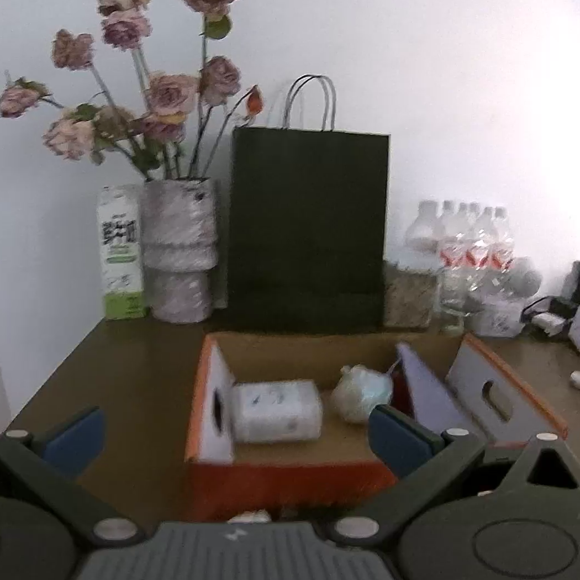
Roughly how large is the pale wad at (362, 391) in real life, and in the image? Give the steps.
Actual size ≈ 6.0 cm
Edges: (352, 423), (370, 369)
Size in the image = √((370 - 352)² + (423 - 369)²) = 57 px
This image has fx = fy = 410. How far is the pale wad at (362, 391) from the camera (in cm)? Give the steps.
Depth = focal length · actual size / size in the image = 410 · 6.0 / 57 = 43.2 cm
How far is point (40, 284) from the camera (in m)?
0.81
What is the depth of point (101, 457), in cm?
36.8
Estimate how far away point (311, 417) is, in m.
0.38
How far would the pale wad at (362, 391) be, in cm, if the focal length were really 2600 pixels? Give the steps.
Depth = focal length · actual size / size in the image = 2600 · 6.0 / 57 = 273.7 cm
